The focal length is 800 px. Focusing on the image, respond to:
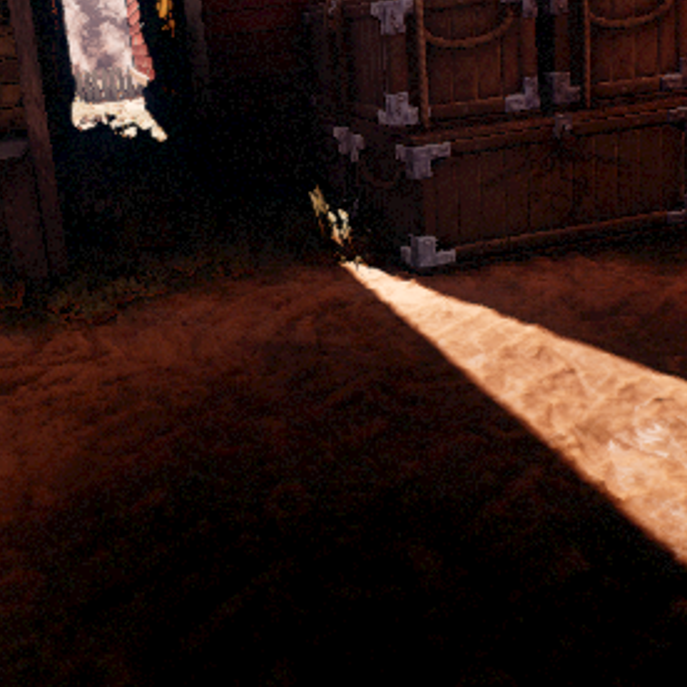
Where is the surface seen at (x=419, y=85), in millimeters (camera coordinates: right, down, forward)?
(457, -1614, 4956)

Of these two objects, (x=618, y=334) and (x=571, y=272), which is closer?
(x=618, y=334)

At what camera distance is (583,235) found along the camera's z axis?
5.64 meters

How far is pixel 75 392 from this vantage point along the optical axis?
3.87 metres

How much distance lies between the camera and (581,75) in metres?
5.30

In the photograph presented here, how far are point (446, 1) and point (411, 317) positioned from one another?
1981mm

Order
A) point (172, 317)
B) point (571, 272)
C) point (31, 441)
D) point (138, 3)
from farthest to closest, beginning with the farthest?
point (138, 3) → point (571, 272) → point (172, 317) → point (31, 441)

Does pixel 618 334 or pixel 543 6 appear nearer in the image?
pixel 618 334

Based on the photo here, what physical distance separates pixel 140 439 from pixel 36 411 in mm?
623

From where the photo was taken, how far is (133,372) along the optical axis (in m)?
4.10

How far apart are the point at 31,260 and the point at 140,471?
2.66m

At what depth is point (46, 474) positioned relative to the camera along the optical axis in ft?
10.5

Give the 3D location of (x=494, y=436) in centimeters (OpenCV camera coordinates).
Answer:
(55, 33, 342)

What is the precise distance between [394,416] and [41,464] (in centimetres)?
149

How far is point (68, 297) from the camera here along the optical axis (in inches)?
199

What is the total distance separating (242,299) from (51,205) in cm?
154

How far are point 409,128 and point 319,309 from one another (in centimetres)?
131

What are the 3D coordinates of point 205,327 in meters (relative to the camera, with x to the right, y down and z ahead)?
(-0.81, -0.10, 4.59)

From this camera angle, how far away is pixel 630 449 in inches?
131

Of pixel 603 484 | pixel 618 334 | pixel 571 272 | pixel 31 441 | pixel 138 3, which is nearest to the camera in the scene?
pixel 603 484

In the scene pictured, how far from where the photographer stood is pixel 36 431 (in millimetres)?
3518

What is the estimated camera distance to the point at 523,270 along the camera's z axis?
536cm

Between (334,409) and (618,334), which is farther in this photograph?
(618,334)
